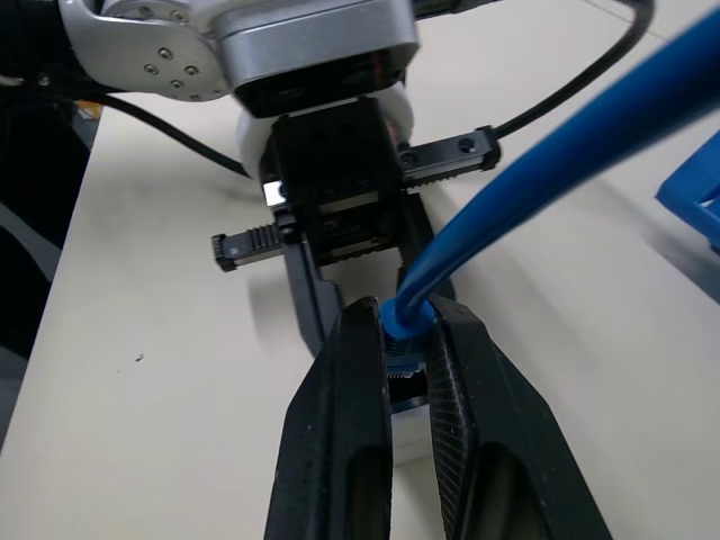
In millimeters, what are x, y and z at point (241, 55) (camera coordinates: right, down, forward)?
(-24, -45, 93)

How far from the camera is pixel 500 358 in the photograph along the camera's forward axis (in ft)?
0.23

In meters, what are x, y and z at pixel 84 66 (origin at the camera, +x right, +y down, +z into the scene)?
(-0.105, -0.079, 0.171)

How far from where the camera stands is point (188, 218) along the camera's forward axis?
0.772ft

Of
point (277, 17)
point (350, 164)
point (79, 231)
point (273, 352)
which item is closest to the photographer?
point (277, 17)

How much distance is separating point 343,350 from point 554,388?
123 millimetres

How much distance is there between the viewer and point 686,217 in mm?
163

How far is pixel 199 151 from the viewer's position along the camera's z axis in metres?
0.24

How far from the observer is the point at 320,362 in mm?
73

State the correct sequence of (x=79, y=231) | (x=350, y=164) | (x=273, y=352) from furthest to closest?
(x=79, y=231) → (x=273, y=352) → (x=350, y=164)

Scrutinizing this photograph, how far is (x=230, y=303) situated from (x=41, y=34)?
12.5cm

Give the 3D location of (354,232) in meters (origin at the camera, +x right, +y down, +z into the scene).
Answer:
(0.000, -0.012, 0.146)

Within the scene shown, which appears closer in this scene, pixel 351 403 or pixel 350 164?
pixel 351 403

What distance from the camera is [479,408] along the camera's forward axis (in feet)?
0.20

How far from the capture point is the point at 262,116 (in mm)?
121

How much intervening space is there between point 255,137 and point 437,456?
4.45 inches

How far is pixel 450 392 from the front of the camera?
0.224ft

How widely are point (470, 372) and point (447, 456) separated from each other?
0.55 inches

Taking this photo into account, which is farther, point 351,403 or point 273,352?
point 273,352

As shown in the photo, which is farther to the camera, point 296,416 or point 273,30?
point 273,30

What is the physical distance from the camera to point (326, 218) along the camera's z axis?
0.465 feet

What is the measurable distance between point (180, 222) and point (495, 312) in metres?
0.17

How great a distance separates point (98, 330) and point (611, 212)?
0.25m
